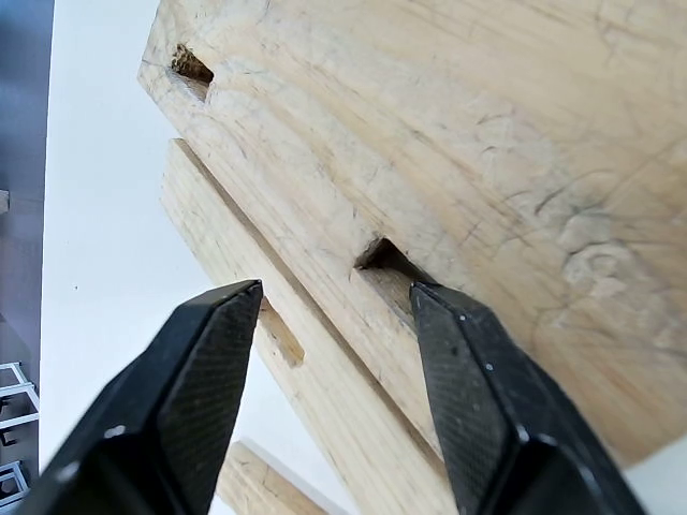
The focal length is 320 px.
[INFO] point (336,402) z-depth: 11.5 cm
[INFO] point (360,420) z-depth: 11.0 cm
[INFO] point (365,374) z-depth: 10.7 cm
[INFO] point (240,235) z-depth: 13.7 cm
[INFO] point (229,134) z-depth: 13.7 cm
